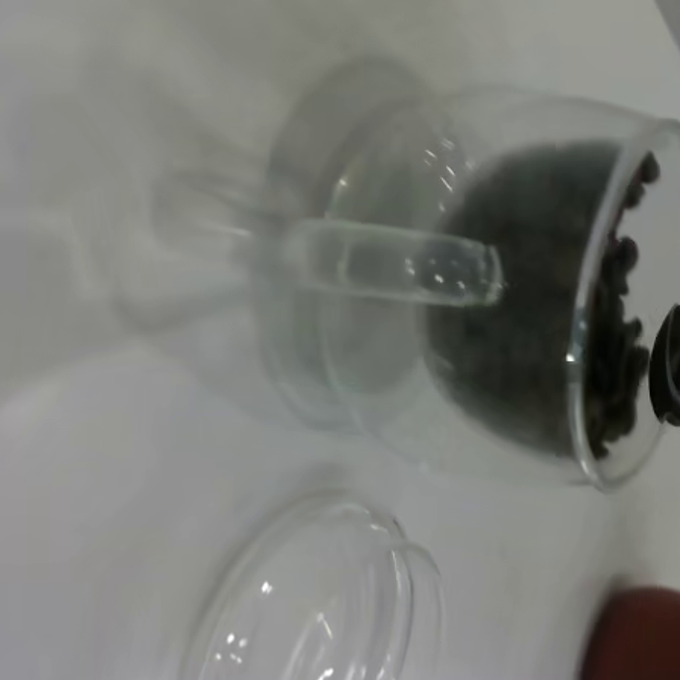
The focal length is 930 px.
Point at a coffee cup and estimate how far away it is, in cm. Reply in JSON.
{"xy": [497, 287], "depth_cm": 19.5}
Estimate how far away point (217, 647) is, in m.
0.228
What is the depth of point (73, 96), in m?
0.169
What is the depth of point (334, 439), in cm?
25.4
